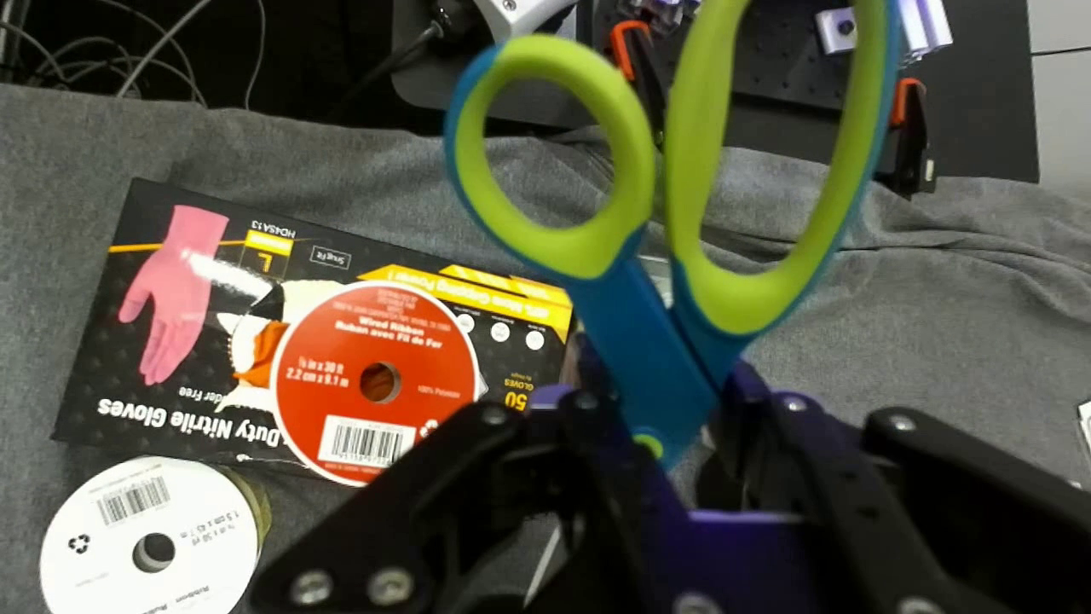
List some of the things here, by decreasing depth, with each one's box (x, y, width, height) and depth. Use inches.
1. black and orange clamp: [875, 78, 62, 121]; 20.9 in
2. black and orange clamp: [610, 20, 59, 125]; 17.8 in

